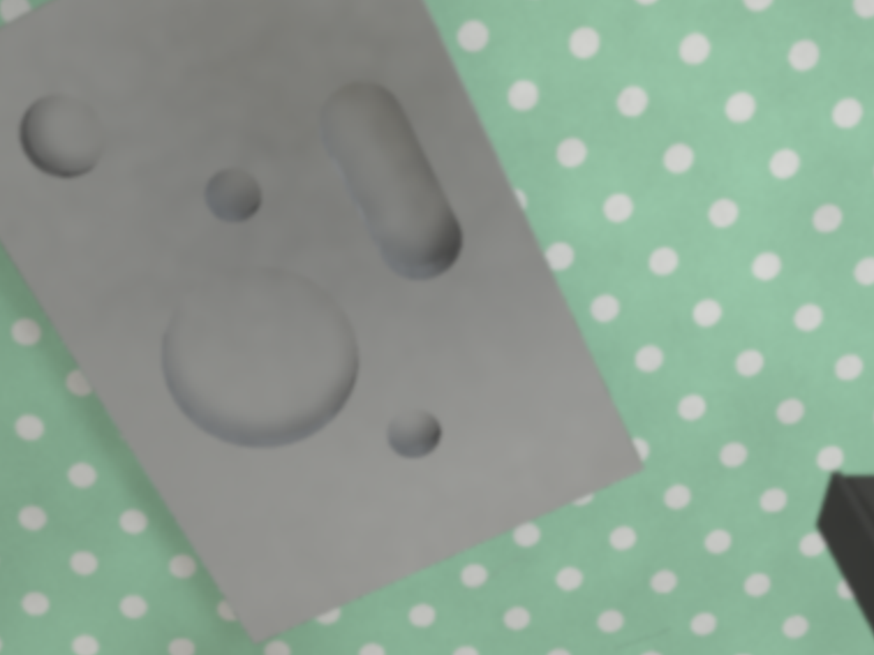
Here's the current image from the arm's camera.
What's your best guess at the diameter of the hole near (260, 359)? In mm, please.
35

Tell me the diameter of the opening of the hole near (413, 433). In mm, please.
10

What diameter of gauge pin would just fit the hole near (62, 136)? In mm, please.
14

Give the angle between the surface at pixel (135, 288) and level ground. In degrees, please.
0

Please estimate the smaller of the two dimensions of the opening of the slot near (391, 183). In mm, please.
15

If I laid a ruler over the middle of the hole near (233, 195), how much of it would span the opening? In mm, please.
10

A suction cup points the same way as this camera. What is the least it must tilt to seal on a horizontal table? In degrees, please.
22

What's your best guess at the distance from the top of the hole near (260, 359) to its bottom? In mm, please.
4

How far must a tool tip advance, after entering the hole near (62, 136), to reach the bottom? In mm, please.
4

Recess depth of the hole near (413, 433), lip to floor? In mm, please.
5

